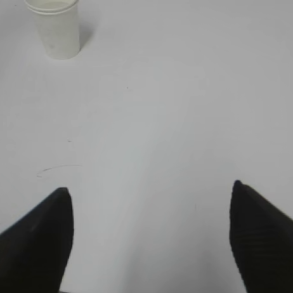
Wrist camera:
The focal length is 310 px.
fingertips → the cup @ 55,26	0.384 m
